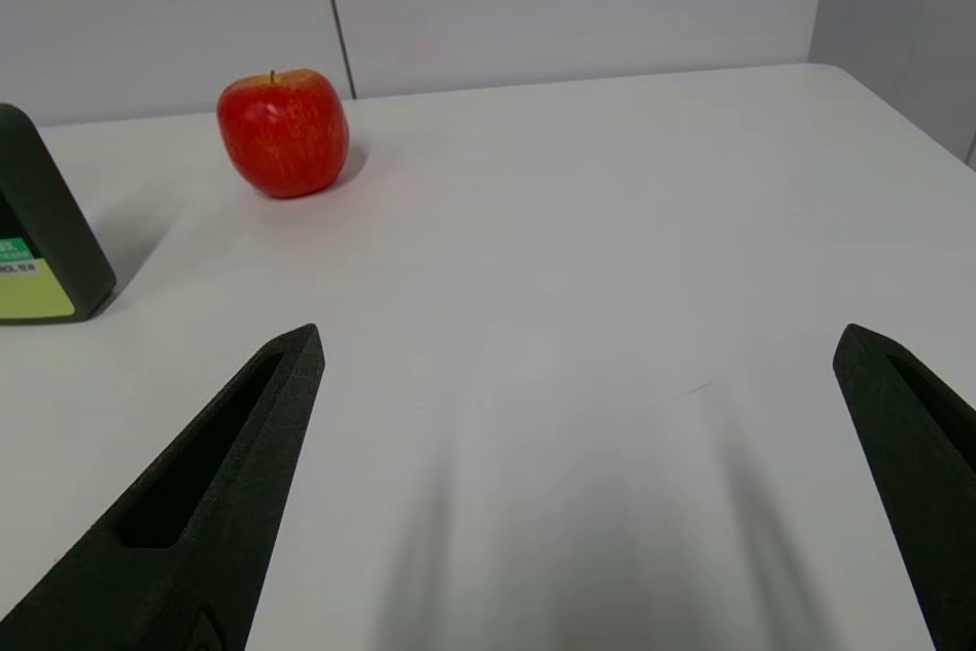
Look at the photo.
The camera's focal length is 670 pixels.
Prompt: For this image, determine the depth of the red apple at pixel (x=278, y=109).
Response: The depth is 403 mm.

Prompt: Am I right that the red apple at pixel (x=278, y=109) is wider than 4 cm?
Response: Yes.

